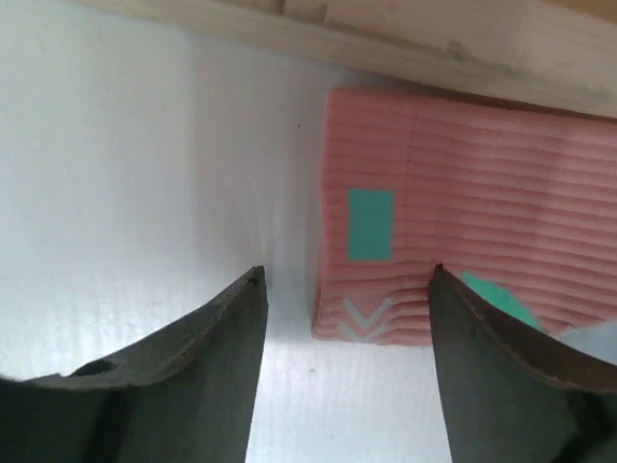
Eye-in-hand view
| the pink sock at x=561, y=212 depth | 12.4 centimetres. |
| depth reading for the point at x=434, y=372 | 16.5 centimetres. |
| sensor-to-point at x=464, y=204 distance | 12.8 centimetres. |
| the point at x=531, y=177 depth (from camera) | 12.3 centimetres. |
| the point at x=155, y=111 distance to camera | 14.4 centimetres. |
